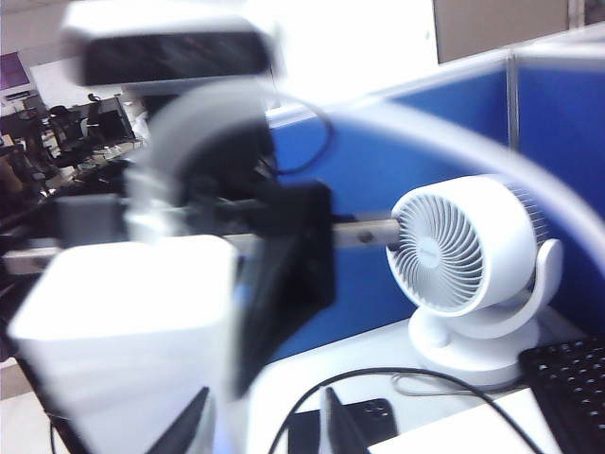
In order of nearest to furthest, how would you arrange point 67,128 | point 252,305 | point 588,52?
point 252,305 < point 588,52 < point 67,128

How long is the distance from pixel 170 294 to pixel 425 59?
2.15m

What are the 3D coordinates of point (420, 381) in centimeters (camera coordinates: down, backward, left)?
(24.4, -67.6, -17.6)

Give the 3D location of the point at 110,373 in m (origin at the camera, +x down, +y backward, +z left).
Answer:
(0.035, -0.103, 0.047)

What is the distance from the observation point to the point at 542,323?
28.84 inches

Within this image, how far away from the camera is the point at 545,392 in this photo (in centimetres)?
55.5

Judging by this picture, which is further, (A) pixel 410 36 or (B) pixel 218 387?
(A) pixel 410 36

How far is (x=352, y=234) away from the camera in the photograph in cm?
18.7

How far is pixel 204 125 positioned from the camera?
0.18 m

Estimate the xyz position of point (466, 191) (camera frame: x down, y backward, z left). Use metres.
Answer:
(-0.047, -0.599, -0.220)

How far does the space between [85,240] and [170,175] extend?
0.04 meters

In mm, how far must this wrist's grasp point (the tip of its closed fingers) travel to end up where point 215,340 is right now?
17

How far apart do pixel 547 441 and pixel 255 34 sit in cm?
57.9

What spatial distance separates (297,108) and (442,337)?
0.43 m

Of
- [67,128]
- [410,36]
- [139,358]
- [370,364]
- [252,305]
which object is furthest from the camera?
[67,128]

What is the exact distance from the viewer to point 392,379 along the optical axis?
69.4cm

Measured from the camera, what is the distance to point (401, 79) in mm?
695

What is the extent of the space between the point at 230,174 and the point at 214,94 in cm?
4.3

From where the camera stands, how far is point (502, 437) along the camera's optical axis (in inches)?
21.17

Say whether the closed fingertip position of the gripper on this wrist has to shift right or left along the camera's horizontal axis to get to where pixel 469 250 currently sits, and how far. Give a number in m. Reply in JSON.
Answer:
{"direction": "right", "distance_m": 0.226}

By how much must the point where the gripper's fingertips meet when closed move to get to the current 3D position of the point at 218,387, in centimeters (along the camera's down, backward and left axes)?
(0.6, -1.8, 1.5)

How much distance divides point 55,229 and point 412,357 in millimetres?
664

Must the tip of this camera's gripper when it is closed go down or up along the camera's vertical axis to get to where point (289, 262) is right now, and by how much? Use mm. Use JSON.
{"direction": "up", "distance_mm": 24}

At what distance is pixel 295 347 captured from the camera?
804 millimetres

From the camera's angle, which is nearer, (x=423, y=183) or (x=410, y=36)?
(x=423, y=183)

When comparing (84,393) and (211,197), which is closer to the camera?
(84,393)

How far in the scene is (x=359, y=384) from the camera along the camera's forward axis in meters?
0.70
